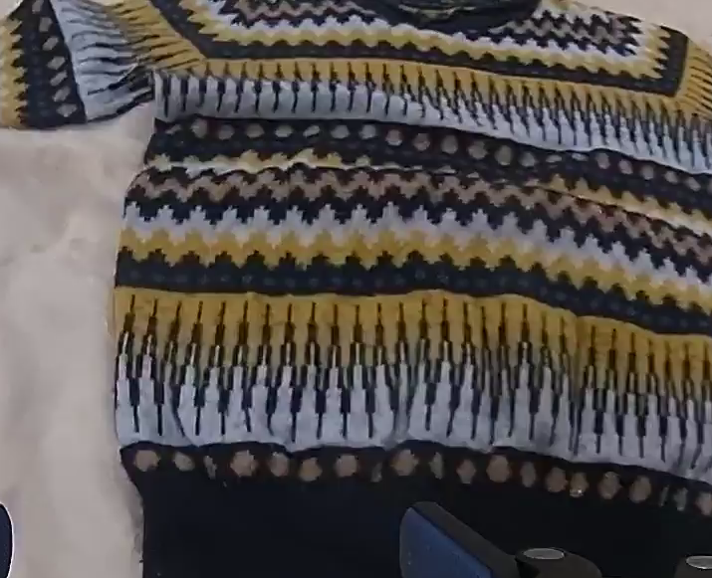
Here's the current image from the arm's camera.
camera depth of the surface at x=542, y=63:
0.517 m
closest between the surface at x=367, y=375 and the surface at x=163, y=558:
the surface at x=163, y=558
camera depth of the surface at x=292, y=102:
0.434 m
the surface at x=428, y=448 observed depth:
0.320 m
